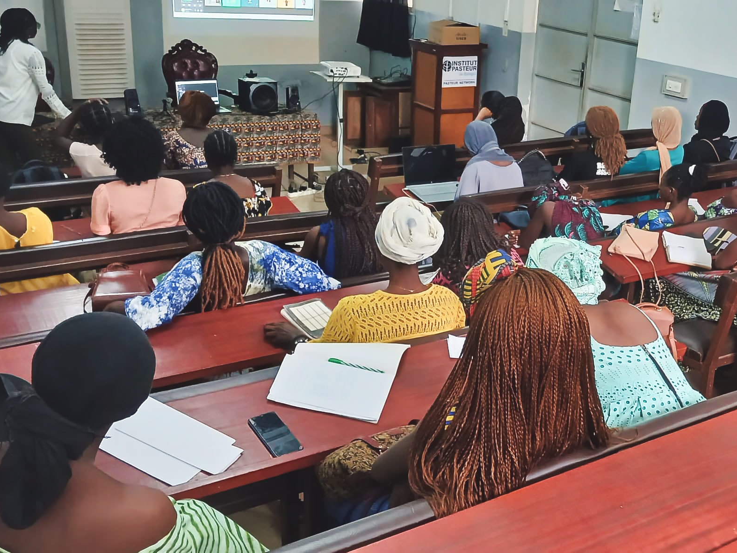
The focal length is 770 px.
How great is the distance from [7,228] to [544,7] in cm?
528

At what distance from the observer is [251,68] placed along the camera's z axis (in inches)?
311

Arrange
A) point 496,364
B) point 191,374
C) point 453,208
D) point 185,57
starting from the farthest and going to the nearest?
point 185,57
point 453,208
point 191,374
point 496,364

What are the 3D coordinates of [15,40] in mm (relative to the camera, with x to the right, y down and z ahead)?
(-2235, -1496, 4934)

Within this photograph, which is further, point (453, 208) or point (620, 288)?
point (620, 288)

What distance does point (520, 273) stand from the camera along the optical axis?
1.35 m

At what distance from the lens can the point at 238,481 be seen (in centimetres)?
162

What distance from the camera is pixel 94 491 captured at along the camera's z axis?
1.11 metres

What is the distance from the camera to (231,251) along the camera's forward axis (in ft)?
8.00

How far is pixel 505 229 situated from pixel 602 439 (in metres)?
2.32

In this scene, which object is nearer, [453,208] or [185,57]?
[453,208]

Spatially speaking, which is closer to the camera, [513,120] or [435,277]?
[435,277]

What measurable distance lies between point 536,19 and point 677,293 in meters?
4.37

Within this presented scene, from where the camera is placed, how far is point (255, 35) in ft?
25.1

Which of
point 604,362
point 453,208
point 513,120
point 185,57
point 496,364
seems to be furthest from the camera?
point 185,57

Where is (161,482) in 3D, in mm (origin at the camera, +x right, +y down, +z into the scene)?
(-423, 419, 1586)

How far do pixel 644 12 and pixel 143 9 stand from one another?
4.40 metres

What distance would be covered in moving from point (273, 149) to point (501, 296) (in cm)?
542

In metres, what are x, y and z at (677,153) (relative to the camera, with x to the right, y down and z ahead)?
(1.78, -0.71, 4.43)

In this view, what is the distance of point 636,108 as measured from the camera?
583 centimetres

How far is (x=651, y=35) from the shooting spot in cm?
552

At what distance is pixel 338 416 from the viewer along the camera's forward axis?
1835 mm

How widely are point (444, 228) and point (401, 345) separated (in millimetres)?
612
